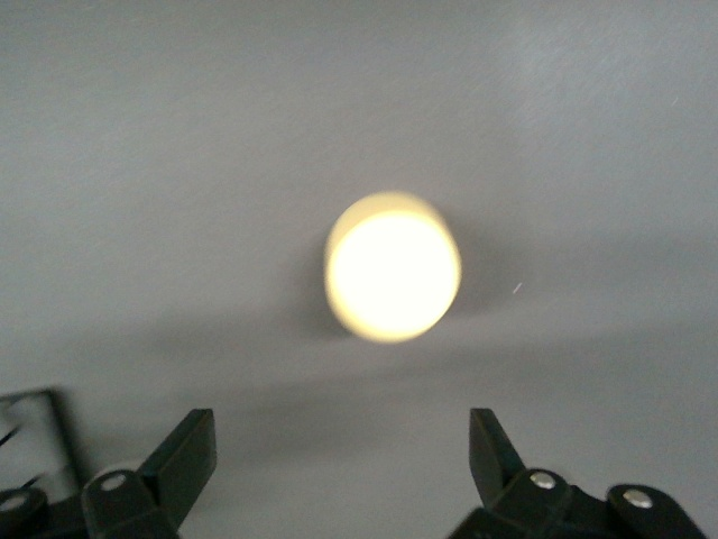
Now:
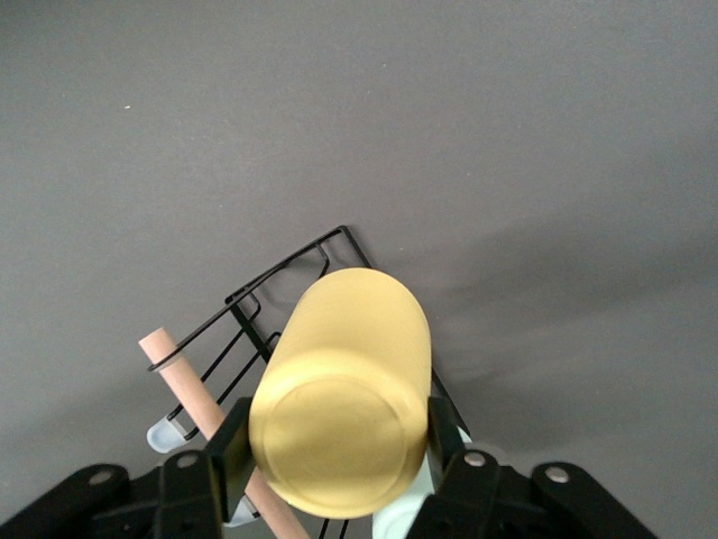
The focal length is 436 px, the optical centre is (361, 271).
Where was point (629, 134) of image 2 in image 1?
[350, 387]
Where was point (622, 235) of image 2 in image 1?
[329, 483]
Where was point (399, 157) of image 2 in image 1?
[105, 344]
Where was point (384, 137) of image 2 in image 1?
[91, 318]
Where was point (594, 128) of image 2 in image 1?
[316, 372]
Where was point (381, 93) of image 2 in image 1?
[97, 271]
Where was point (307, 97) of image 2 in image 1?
[7, 247]
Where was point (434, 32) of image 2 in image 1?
[167, 226]
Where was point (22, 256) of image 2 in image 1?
out of view
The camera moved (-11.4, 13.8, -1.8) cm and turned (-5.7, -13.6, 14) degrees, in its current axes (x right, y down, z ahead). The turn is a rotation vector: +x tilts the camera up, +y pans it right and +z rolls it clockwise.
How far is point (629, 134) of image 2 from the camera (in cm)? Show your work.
Match in image 1: (350, 387)
Lens distortion: small
With the camera's turn undone = (350, 387) rotated by (5.7, 13.6, -14) degrees = (477, 331)
Shift in y = 331 - 134 = 197 px
Pixels from centre = 331 - 271 = 60 px
Depth = (focal length * move down - pixels from centre * move ahead) / shift = (436 * 13.8 - 60 * (-1.8)) / 197 = (6016.8 - (-108)) / 197 = 6124.8 / 197 = 31.1 cm
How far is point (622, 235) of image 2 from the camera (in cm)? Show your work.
Match in image 1: (329, 483)
Lens distortion: small
With the camera's turn undone = (329, 483) rotated by (5.7, 13.6, -14) degrees = (478, 425)
Shift in y = 425 - 235 = 190 px
Pixels from centre = 425 - 271 = 154 px
Depth = (focal length * move down - pixels from centre * move ahead) / shift = (436 * 13.8 - 154 * (-1.8)) / 190 = (6016.8 - (-277.2)) / 190 = 6294 / 190 = 33.1 cm
